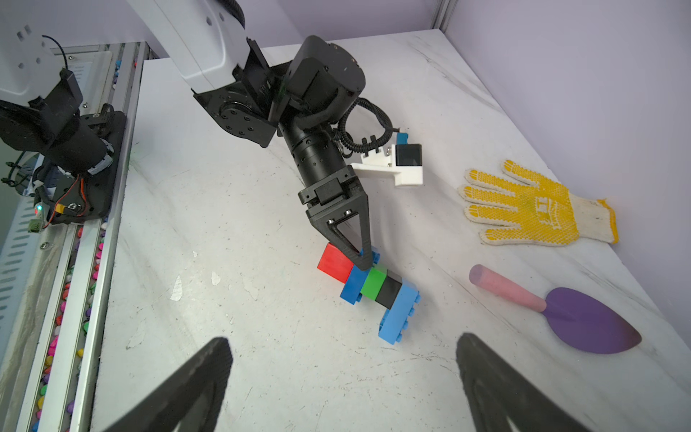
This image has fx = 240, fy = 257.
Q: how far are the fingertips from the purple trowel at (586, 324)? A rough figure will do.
39 cm.
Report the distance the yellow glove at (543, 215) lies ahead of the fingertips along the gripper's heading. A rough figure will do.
29 cm.
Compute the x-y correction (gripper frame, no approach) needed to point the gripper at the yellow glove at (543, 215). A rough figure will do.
Right by 32 cm, down by 9 cm.
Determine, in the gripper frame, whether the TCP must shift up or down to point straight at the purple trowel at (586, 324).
Down.
